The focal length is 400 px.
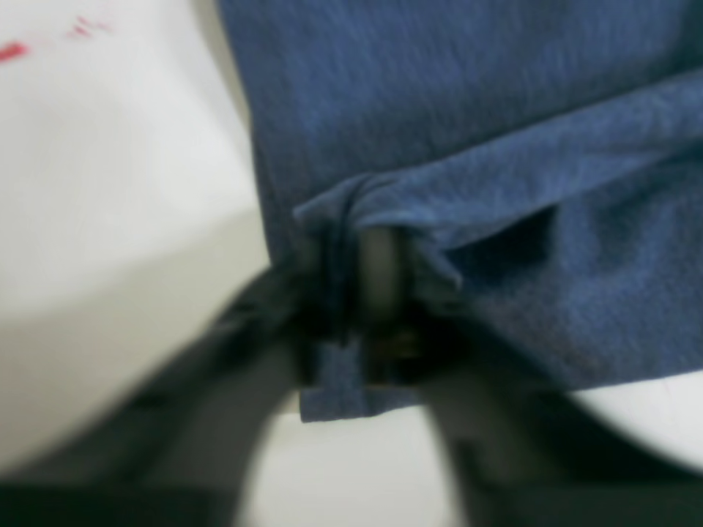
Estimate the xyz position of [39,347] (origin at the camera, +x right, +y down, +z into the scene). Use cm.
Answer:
(-15.6, 4.2, 19.8)

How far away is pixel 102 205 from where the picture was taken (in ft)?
0.621

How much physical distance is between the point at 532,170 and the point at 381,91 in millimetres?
59

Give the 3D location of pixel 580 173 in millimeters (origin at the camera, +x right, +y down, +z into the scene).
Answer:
(75, -30, 129)

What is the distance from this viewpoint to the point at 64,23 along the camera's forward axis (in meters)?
0.195

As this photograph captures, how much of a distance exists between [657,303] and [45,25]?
29.2cm

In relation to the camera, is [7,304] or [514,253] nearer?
[514,253]

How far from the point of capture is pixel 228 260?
0.175 meters

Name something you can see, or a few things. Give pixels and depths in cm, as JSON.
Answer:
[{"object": "T-shirt", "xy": [538, 184], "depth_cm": 12.9}]

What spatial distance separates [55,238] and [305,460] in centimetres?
16.1

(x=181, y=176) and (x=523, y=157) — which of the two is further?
(x=181, y=176)

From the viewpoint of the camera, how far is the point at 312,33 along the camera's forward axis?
0.147 meters

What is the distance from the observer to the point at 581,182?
130mm

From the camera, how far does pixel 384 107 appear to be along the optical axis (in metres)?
0.143

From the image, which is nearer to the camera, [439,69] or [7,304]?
[439,69]

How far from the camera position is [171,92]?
0.594 feet

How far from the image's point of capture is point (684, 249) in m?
0.128

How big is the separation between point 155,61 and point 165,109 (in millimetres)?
23
